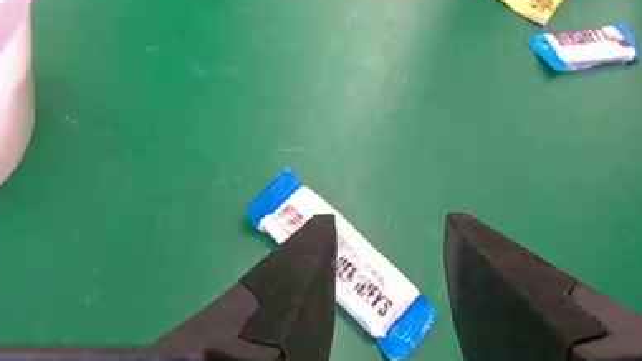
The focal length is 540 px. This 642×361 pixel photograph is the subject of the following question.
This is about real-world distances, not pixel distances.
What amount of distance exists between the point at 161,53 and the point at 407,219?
0.503 feet

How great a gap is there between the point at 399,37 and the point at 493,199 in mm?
118

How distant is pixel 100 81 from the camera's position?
0.264 m

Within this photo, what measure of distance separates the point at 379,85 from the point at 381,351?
0.148m

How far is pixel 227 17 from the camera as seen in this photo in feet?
0.998

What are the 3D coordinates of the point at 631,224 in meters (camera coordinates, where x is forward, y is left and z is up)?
(0.298, -0.178, -0.025)

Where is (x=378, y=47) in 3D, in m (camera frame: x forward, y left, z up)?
(0.320, -0.035, 0.081)

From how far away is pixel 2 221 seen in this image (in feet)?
0.728

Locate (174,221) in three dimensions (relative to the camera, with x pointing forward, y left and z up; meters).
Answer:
(0.238, 0.063, -0.017)

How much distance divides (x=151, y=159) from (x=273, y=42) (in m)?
0.101

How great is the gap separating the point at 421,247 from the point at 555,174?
0.339 feet

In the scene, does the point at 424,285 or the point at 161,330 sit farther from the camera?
the point at 424,285

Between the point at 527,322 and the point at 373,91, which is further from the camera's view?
the point at 373,91

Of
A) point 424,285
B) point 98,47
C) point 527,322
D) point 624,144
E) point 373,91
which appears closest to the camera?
point 527,322

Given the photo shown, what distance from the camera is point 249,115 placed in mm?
275

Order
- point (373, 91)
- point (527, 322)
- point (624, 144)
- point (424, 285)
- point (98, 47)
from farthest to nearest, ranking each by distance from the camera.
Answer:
point (624, 144) > point (373, 91) > point (98, 47) > point (424, 285) > point (527, 322)

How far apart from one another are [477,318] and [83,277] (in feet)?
0.581

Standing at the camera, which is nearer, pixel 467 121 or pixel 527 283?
pixel 527 283

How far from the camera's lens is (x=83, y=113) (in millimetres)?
254

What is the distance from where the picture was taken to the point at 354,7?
0.333m

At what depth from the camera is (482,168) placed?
0.293 metres

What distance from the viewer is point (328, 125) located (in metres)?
0.284

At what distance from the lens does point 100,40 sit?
10.86 inches
